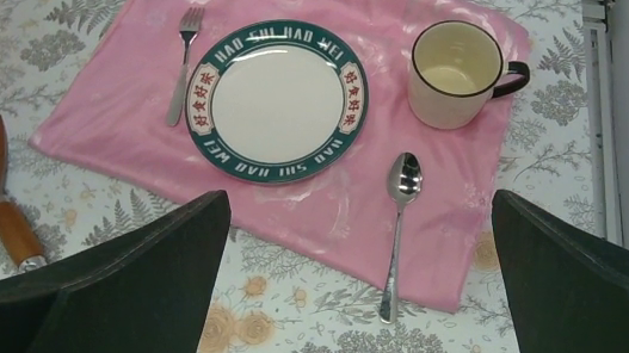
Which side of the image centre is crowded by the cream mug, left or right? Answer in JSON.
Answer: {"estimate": "right"}
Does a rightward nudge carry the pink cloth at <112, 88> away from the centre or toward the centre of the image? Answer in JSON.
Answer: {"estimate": "toward the centre"}
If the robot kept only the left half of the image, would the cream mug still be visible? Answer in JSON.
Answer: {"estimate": "no"}
